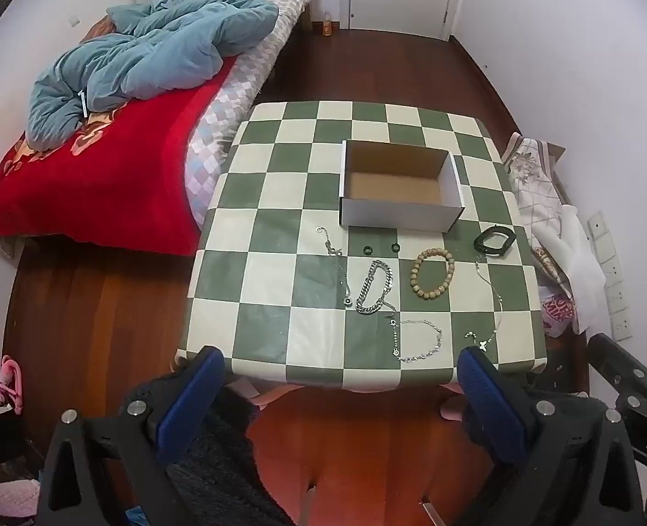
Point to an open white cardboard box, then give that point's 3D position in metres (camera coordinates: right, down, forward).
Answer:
[400, 215], at (0.113, -0.070, 0.403)

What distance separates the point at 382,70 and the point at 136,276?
1742 mm

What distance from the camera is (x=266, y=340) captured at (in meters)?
0.374

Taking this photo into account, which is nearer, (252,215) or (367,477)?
(252,215)

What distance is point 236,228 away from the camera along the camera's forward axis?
0.449m

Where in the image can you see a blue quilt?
(154, 50)

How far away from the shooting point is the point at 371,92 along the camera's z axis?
1.327m

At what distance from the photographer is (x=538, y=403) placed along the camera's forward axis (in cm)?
5.9

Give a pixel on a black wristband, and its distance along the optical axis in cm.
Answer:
(494,239), 42.4 cm

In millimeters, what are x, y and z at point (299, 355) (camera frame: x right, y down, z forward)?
(-33, 124, 364)

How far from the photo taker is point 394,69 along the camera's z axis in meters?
1.453

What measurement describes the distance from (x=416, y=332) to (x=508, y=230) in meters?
0.247

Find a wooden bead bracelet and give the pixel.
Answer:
(432, 274)

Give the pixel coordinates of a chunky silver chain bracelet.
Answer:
[375, 287]

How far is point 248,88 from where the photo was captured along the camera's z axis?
655mm

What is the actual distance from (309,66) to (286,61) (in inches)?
7.44

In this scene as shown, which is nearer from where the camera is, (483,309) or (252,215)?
(483,309)

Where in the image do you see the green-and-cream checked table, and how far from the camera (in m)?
[274,284], 0.407 m

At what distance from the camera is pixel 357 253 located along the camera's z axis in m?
0.424

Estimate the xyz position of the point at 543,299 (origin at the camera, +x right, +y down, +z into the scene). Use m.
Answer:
(0.687, 0.114, 0.679)

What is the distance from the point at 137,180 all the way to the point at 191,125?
17.2cm

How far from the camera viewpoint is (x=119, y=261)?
94.4 centimetres

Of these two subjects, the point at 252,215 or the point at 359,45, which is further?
the point at 359,45
